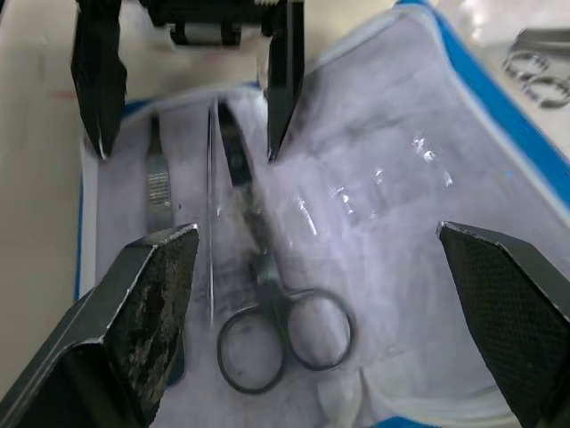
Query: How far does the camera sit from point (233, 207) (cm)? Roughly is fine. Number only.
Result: 15
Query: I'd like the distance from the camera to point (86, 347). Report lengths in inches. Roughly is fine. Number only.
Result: 2
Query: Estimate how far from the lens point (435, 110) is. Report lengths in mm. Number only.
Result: 149
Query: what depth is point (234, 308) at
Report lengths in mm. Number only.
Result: 124
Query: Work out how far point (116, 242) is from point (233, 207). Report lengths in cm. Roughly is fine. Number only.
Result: 5
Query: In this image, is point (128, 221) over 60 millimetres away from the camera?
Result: Yes.
